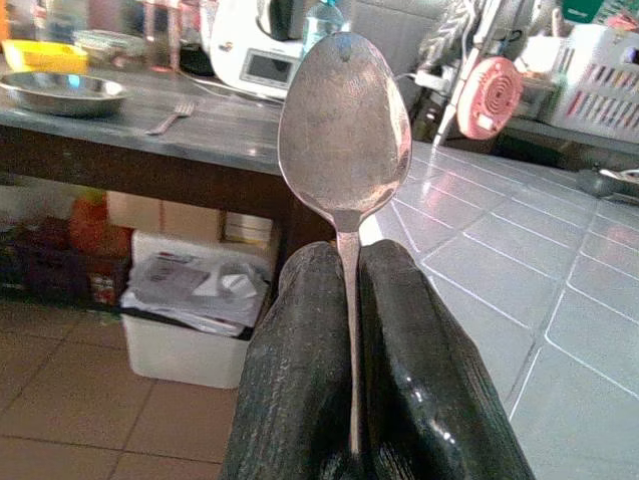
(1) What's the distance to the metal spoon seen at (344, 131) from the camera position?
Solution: Roughly 0.121 m.
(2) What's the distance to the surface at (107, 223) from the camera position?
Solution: Roughly 1.102 m.
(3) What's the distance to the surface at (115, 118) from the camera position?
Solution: Roughly 0.557 m.
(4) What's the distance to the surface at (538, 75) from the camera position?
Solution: Roughly 0.867 m.
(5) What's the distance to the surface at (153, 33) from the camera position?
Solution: Roughly 0.924 m.
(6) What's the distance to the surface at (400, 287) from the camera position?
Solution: Roughly 0.075 m.
